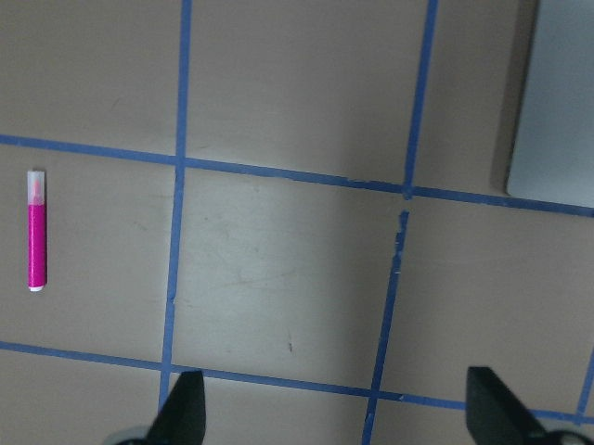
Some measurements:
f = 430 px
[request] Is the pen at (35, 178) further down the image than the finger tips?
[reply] no
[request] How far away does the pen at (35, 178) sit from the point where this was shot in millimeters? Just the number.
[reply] 449
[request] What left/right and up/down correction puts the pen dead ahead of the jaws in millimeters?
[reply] left: 291; up: 72
